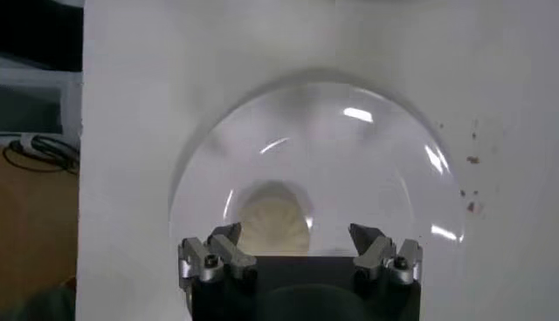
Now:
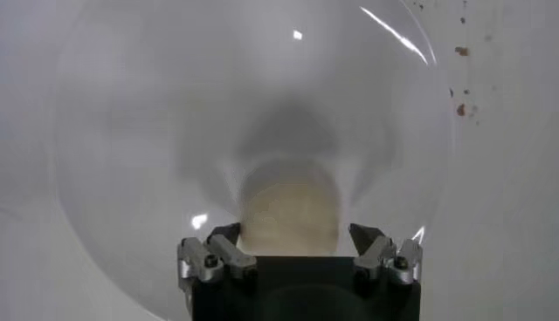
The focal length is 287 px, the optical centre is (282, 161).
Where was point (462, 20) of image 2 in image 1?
[473, 135]
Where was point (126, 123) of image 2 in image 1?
[215, 219]
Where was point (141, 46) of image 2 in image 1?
[229, 163]
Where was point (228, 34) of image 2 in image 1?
[292, 151]
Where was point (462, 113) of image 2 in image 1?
[472, 210]
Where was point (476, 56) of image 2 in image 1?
[484, 163]
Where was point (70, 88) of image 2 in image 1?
[180, 197]
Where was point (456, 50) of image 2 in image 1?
[467, 159]
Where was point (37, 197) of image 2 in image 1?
[148, 271]
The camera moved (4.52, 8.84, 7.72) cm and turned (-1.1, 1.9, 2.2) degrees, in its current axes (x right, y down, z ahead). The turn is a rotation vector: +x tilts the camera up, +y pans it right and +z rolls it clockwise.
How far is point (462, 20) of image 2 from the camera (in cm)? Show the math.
Match in image 1: (473, 135)
Lens distortion: small
Without the rotation = (473, 135) rotated by (1.1, -1.9, -2.2) degrees = (459, 123)
Parallax in y = 123 - 20 = 103 px
Pixels from centre = 123 - 161 = -38 px
Depth = (focal length * move down - pixels from centre * move ahead) / parallax = (287 * 8.84 - (-38) * 7.72) / 103 = (2537.08 - (-293.36)) / 103 = 2830.44 / 103 = 27.5 cm
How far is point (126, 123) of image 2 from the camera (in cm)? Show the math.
Match in image 1: (215, 219)
Lens distortion: small
Without the rotation = (215, 219) rotated by (1.1, -1.9, -2.2) degrees = (207, 216)
Parallax in y = 216 - 123 = 93 px
Pixels from centre = 216 - 161 = 55 px
Depth = (focal length * move down - pixels from centre * move ahead) / parallax = (287 * 8.84 - 55 * 7.72) / 93 = (2537.08 - 424.6) / 93 = 2112.48 / 93 = 22.7 cm
